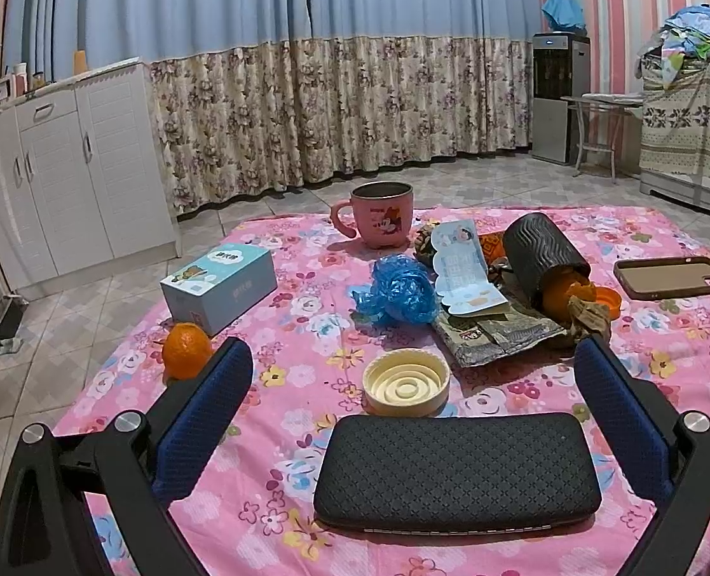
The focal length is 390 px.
How far away from the viewer does the light blue box at x=217, y=286 sit?
Answer:
approx. 358 mm
quick check: the tipped black cup at x=545, y=247 or the spot at x=205, y=16 closer to cam?
Answer:
the tipped black cup at x=545, y=247
Which of the black case at x=458, y=470 and the pink mug at x=375, y=213 is at the front, depth-wise?
Answer:
the black case
depth from camera for the paper leaflet at x=465, y=270
Answer:
approx. 386 mm
Are the camera and the crumpled blue plastic bag at x=395, y=288 separated by more than 710 mm?
Answer:
nope
Give me the range from the camera to the cream lid at x=407, y=380.
Answer:
approx. 279 mm
How far from the camera would you say the spot at x=443, y=567 is?
Answer:
approx. 156 mm
Does the spot at x=361, y=53 lie farther from the camera than the spot at x=379, y=206?
Answer:
yep
